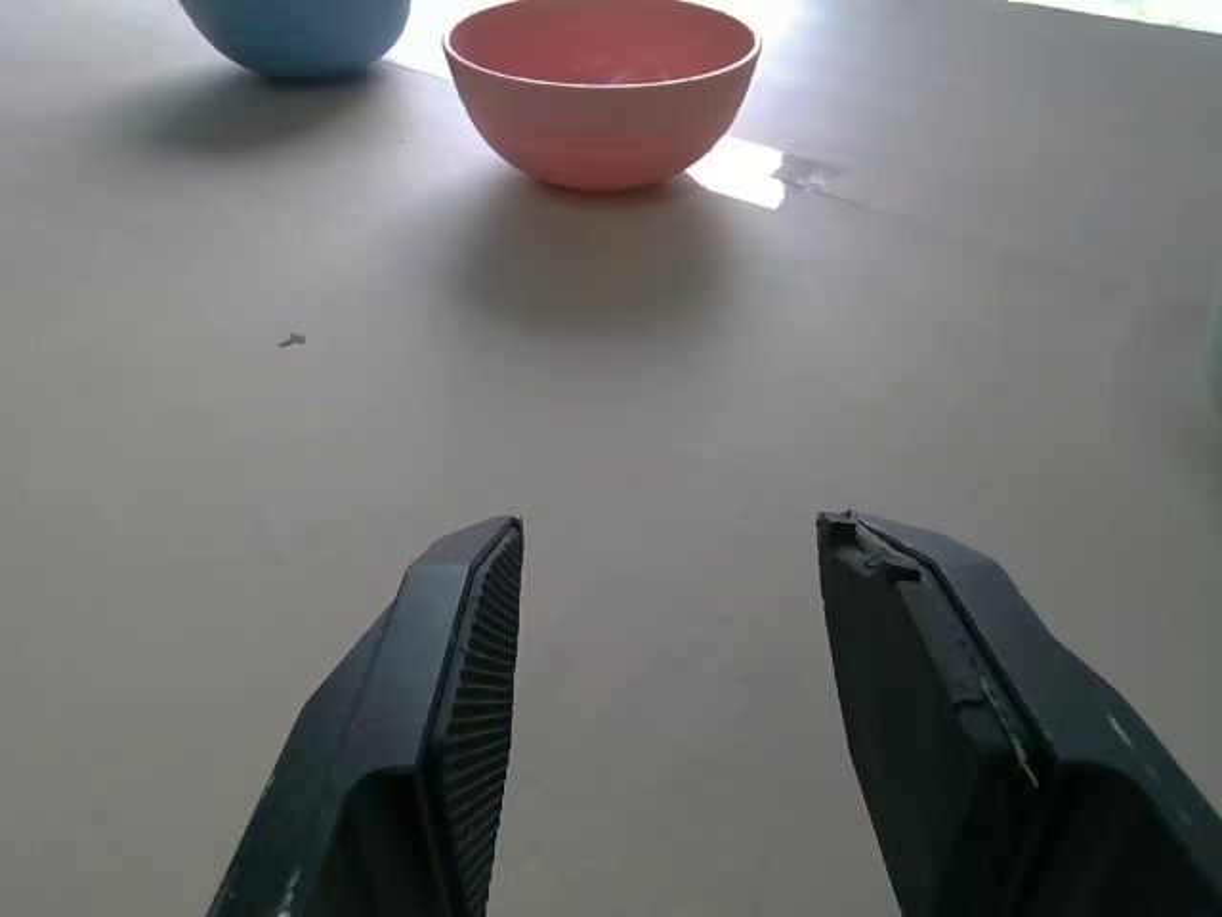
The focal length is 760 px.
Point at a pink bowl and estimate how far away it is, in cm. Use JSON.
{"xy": [596, 94], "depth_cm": 26.3}
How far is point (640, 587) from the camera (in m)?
0.17
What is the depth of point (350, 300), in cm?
26.3
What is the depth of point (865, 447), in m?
0.21
